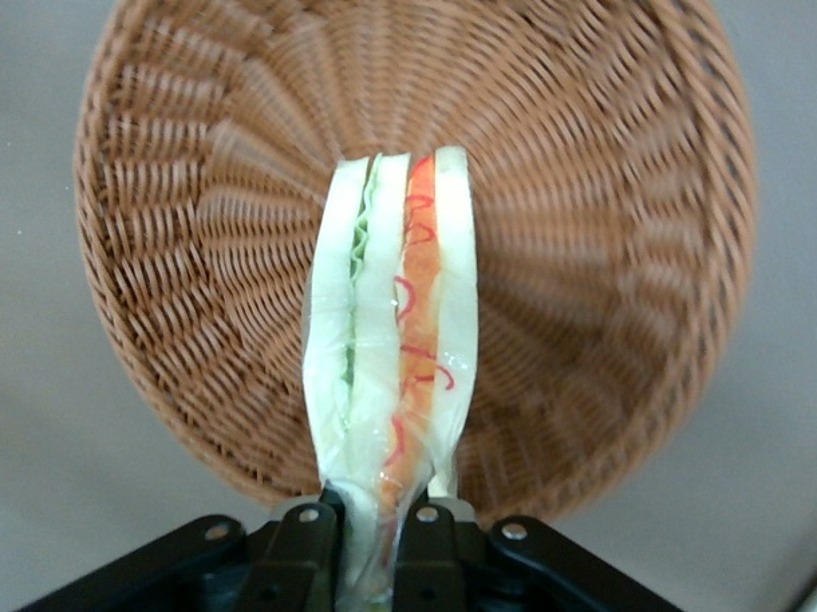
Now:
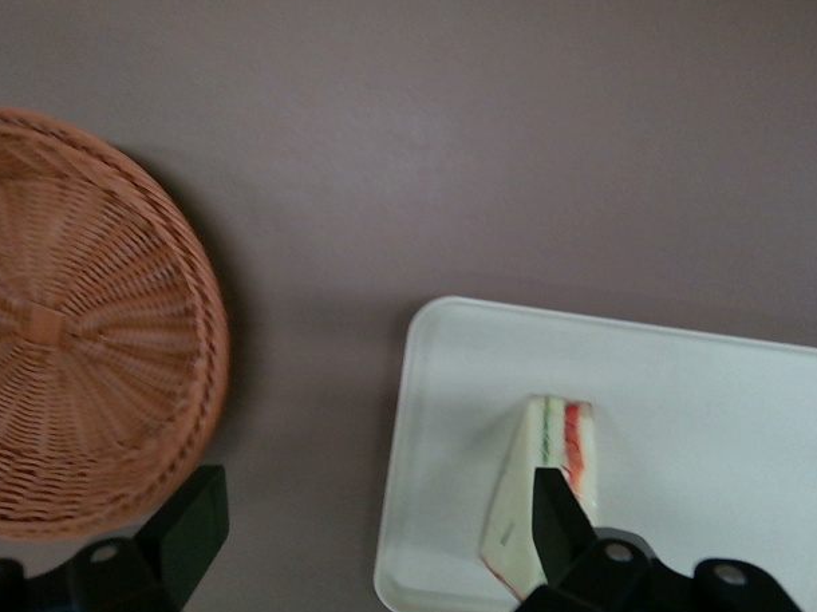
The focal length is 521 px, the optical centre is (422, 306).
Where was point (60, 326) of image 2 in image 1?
hidden
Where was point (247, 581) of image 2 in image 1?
out of view
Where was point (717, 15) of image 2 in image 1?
out of view
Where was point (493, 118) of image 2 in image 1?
out of view
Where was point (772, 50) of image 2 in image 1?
out of view
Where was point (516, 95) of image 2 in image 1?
out of view
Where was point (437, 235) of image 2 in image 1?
out of view
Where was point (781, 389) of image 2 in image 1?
out of view
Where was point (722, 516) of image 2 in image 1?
out of view
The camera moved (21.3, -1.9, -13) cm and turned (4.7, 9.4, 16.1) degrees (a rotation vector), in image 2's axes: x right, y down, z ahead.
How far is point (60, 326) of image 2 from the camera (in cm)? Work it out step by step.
Match in image 1: hidden, so can't triangulate
Depth ≈ 38.3 cm
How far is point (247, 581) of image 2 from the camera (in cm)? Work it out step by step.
Match in image 1: out of view, so can't triangulate
Depth ≈ 42.9 cm
